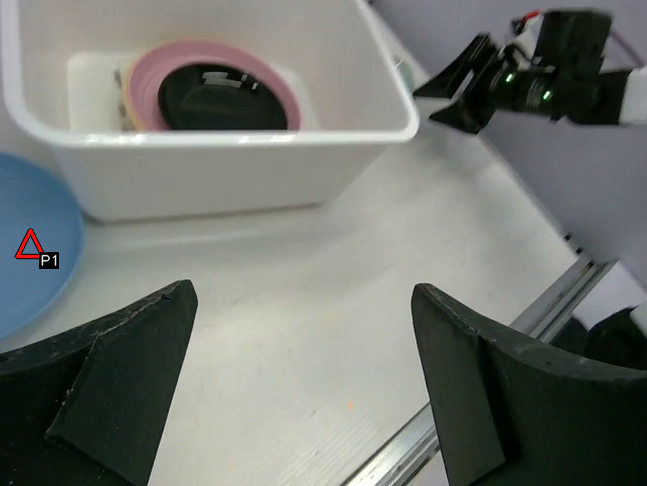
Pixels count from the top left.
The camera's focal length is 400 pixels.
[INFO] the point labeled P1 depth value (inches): 14.7
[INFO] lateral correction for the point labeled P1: left
